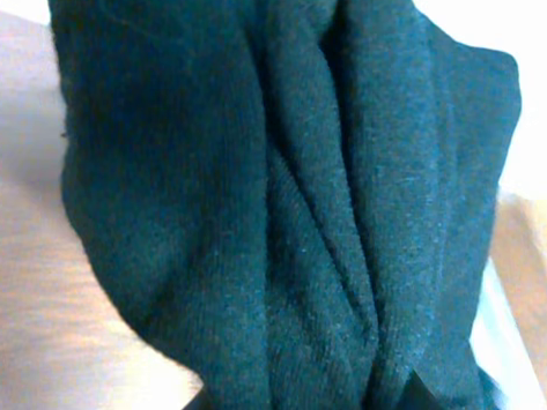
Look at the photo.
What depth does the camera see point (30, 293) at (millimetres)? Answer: 338 mm
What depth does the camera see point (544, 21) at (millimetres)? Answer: 538 mm
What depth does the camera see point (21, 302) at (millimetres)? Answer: 332 mm
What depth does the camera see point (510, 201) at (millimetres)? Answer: 982 mm
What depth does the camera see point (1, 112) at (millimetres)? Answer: 387 mm
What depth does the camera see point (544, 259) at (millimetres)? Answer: 902 mm
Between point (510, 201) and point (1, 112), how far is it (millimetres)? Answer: 1097 mm
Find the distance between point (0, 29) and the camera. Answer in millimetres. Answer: 421 mm
